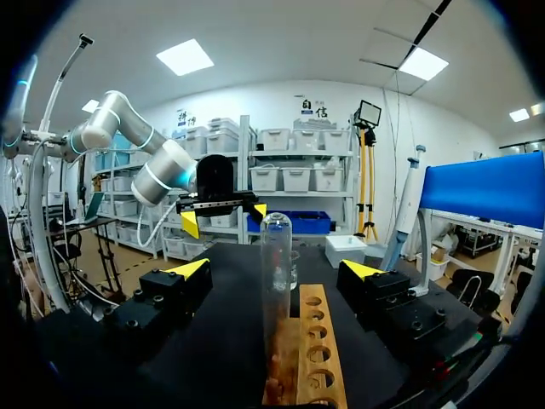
What is the depth value of the point at (303, 132)?
1. 1.00m
2. 1.78m
=> 2
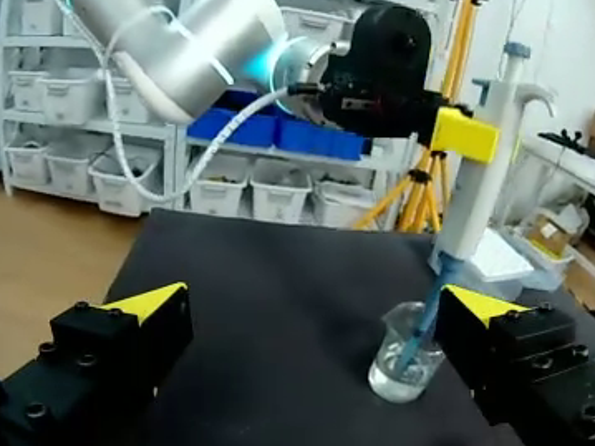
What is the depth value of the point at (297, 287)?
1. 1.11m
2. 0.69m
3. 1.77m
4. 0.43m
=> 4
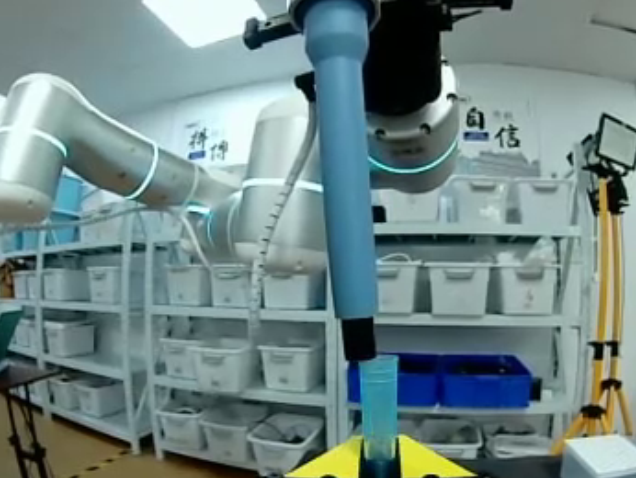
What is the depth value of the point at (234, 65)?
1. 2.60m
2. 1.47m
=> 1
